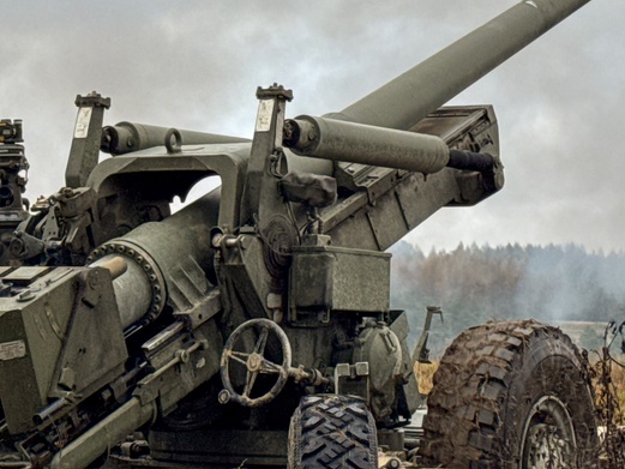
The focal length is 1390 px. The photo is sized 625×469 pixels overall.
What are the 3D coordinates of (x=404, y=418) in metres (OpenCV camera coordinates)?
(0.51, 1.00, 7.63)

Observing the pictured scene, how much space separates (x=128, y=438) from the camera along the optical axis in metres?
6.59

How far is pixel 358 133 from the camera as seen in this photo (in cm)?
649

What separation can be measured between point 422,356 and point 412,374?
43 cm

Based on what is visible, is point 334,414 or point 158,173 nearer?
point 334,414

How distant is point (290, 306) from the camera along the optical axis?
657cm

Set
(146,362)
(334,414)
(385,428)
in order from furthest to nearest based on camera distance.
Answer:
(385,428) → (146,362) → (334,414)

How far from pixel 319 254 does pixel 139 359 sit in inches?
39.0

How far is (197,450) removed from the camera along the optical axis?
6561 millimetres

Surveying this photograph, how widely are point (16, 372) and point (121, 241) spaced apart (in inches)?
37.3

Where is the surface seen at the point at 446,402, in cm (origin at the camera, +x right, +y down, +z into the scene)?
(69, 86, 712)

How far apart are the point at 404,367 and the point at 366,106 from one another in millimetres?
1616

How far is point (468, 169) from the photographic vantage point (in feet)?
27.1

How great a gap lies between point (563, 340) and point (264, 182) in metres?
2.26

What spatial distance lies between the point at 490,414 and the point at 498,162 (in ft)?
6.84

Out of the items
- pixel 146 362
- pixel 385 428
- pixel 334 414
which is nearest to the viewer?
pixel 334 414

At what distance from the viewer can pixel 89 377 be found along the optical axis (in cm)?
580

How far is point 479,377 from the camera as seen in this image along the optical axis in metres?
7.12

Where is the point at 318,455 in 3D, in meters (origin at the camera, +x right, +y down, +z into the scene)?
(0.02, 0.78, 4.95)

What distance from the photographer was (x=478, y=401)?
7.06 meters

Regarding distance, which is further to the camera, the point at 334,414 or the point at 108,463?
the point at 108,463

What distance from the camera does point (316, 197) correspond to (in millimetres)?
6536

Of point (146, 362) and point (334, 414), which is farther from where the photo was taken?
point (146, 362)
